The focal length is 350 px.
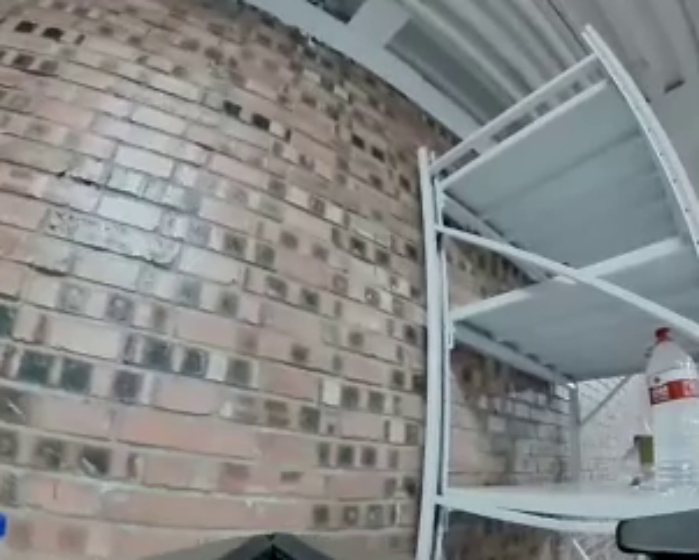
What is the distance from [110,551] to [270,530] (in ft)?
0.893

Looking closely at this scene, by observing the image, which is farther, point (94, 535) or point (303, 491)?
point (303, 491)

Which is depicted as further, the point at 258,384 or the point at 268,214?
the point at 268,214

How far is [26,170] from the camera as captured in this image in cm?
45.9

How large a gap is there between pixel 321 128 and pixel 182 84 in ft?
1.242

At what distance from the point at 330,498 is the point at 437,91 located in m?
1.652

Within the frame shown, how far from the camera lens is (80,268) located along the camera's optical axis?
1.532 feet

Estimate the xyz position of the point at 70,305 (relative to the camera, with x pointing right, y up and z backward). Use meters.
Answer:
(-0.425, -0.024, -0.438)

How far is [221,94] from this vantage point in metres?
0.794

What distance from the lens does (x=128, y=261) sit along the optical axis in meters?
0.523

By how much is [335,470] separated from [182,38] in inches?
43.36

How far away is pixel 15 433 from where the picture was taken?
32.1 cm

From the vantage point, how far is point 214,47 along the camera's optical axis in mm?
844

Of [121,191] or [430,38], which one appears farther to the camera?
[430,38]

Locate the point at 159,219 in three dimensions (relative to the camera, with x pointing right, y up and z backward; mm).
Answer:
(-338, 121, -585)

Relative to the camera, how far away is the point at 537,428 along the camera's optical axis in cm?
118.2

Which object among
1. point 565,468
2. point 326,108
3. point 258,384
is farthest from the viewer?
point 565,468

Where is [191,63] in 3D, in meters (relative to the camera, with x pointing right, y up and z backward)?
(-0.360, 0.553, -0.774)

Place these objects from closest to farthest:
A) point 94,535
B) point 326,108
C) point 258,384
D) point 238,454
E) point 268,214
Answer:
1. point 94,535
2. point 238,454
3. point 258,384
4. point 268,214
5. point 326,108

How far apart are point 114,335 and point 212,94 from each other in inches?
24.42

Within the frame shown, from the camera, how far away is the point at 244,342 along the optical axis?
0.602 metres

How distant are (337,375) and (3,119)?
33.01 inches

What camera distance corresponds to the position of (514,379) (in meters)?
1.154
